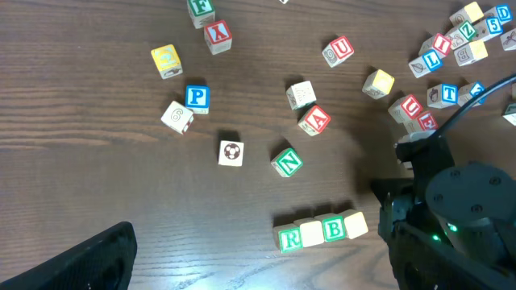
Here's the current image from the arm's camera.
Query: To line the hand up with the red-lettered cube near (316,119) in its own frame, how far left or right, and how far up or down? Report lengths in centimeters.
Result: 7.9 to the right, 5.7 down
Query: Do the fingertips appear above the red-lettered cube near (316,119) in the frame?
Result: no
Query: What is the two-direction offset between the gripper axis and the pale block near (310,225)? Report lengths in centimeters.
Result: 6.7 to the right, 17.6 down
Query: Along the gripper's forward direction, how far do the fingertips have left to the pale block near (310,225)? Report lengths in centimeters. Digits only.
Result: 19.3
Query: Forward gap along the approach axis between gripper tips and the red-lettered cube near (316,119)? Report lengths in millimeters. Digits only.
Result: 275
